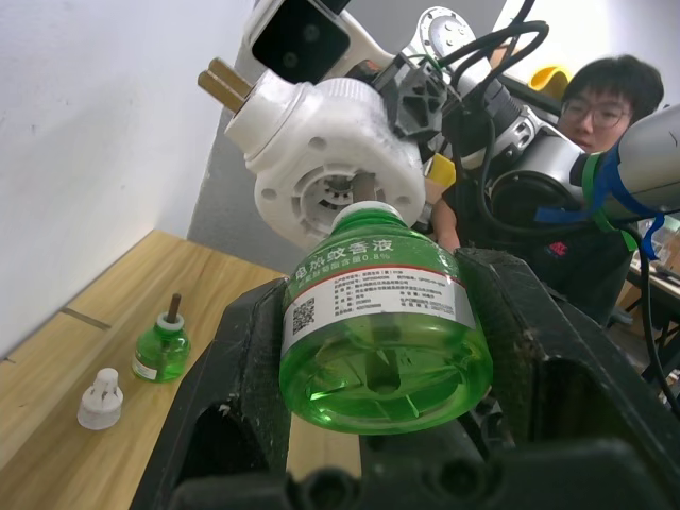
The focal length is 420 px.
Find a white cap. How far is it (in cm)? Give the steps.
Pixel: (101, 398)
Endpoints: (95, 429), (110, 367)
Apparent size = √((110 − 95)² + (429 − 367)²) = 64 px
Real size ≈ 4.1 cm
Distance = focal length × real size ÷ apparent size = 420 × 4.1 ÷ 64 = 26.9 cm
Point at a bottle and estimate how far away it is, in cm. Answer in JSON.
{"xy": [381, 324], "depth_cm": 7.1}
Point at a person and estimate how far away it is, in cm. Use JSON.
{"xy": [611, 96], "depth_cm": 88.1}
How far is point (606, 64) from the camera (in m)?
0.889
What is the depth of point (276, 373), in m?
0.080
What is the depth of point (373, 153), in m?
0.132
